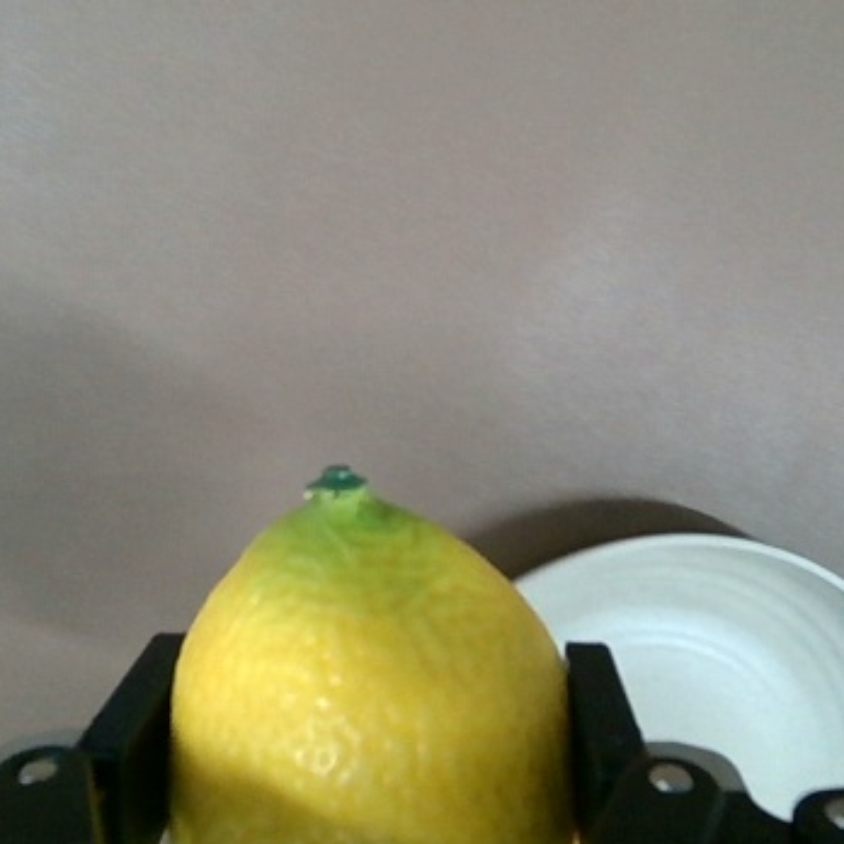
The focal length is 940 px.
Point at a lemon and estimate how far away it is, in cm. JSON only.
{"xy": [369, 685], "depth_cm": 12.2}
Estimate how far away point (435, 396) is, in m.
0.274
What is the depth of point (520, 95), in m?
0.271
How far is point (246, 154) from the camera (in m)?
0.258
